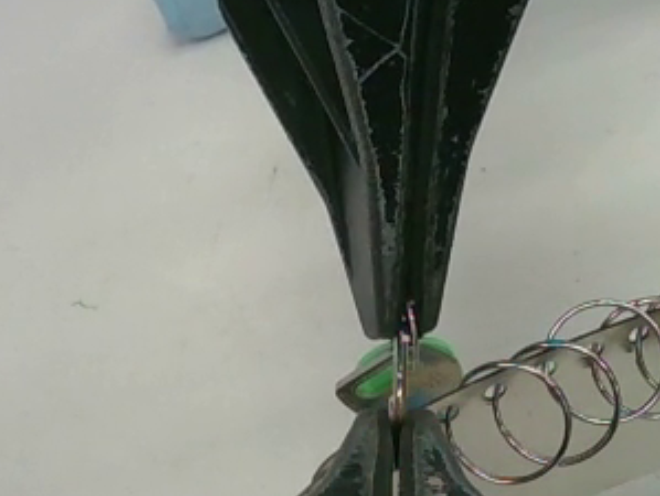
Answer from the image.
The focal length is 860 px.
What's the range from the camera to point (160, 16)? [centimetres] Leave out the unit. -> 57.3
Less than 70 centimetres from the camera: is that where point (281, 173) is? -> Yep.
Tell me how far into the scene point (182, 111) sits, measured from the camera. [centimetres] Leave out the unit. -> 49.4
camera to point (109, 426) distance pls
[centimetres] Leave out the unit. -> 36.7
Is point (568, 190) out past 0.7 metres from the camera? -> Nope.
